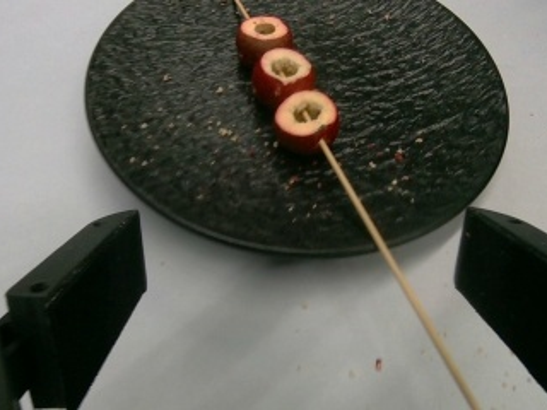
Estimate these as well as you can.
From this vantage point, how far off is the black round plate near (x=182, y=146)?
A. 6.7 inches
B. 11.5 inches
A
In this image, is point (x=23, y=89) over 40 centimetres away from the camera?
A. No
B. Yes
A
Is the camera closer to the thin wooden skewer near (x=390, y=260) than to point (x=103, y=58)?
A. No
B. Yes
B
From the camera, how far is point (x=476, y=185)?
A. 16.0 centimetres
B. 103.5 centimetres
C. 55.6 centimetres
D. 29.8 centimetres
A
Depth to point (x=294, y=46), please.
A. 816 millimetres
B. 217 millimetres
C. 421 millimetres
B
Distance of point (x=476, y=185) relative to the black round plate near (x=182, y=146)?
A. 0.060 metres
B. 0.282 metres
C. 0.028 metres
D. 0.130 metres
D
